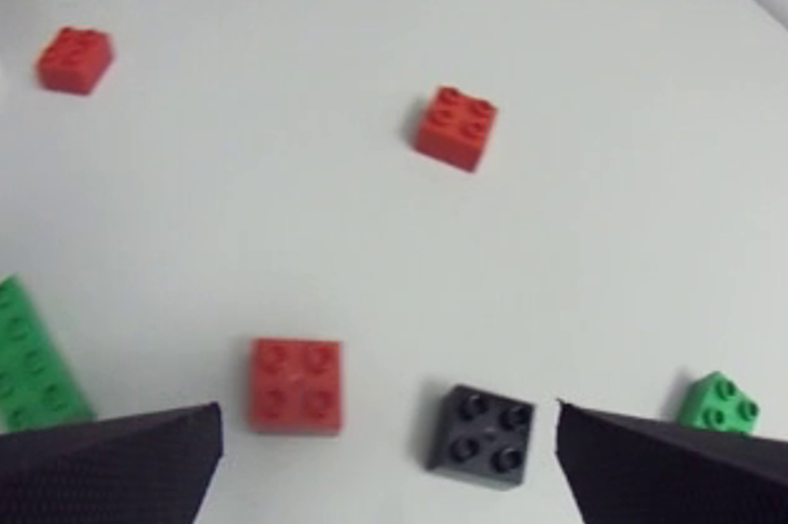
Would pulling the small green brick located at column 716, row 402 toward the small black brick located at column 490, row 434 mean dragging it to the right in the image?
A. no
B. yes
A. no

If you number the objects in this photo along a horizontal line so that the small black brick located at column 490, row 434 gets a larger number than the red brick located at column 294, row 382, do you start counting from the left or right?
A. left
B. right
A. left

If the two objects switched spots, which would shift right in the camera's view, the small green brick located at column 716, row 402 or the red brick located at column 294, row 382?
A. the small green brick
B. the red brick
B. the red brick

